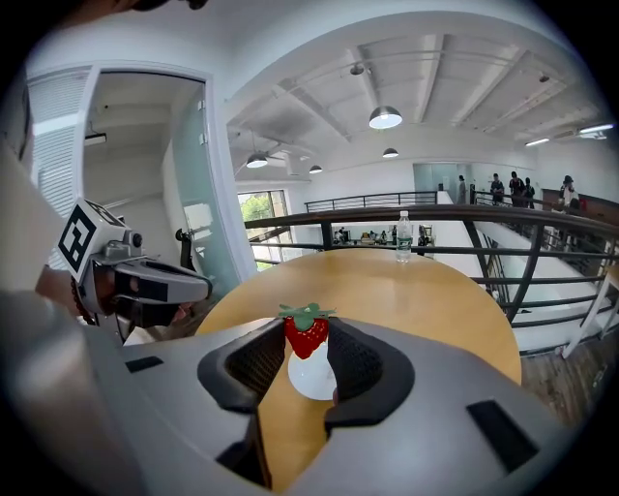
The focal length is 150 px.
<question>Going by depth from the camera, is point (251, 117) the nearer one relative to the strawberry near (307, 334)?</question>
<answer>no</answer>
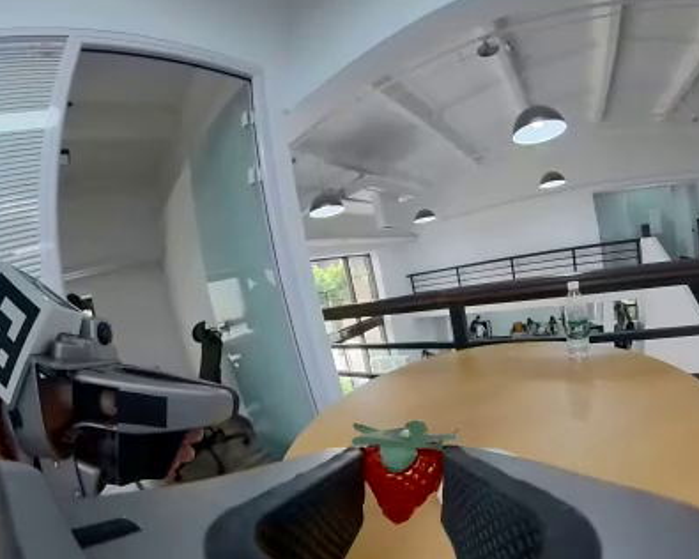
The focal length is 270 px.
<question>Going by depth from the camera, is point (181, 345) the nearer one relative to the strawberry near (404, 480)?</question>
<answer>no</answer>
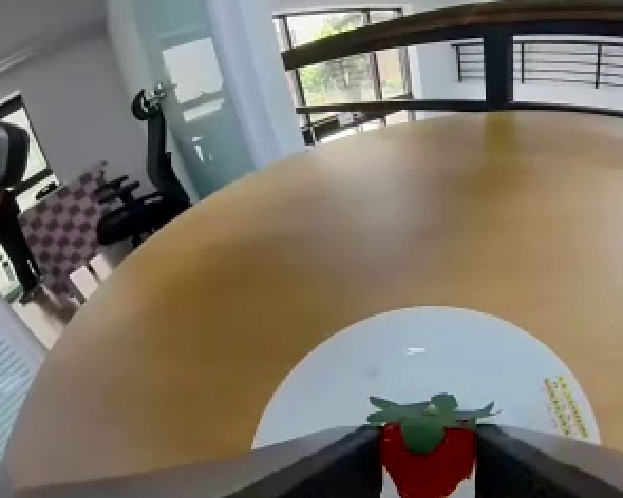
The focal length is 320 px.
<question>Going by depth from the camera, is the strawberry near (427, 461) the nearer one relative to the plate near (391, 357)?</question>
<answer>yes</answer>
